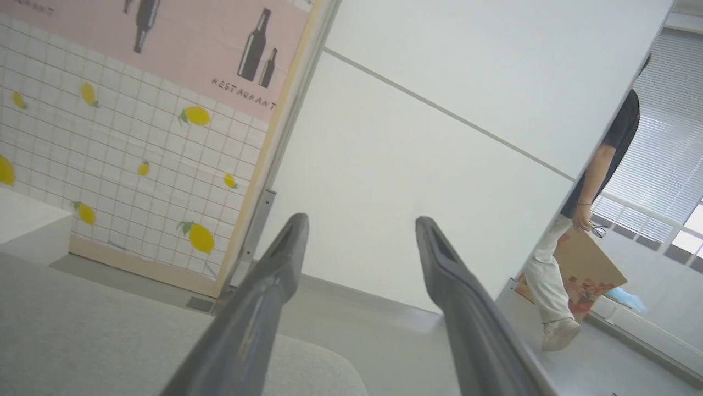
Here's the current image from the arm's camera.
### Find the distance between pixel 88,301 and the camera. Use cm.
It's about 34.2 centimeters away.

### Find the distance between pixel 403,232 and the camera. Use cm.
It's about 112.8 centimeters away.

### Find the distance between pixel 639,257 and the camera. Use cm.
It's about 253.1 centimeters away.

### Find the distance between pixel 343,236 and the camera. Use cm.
It's about 110.2 centimeters away.

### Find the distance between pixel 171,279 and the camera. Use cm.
It's about 87.7 centimeters away.

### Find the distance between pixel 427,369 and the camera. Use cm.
It's about 105.6 centimeters away.

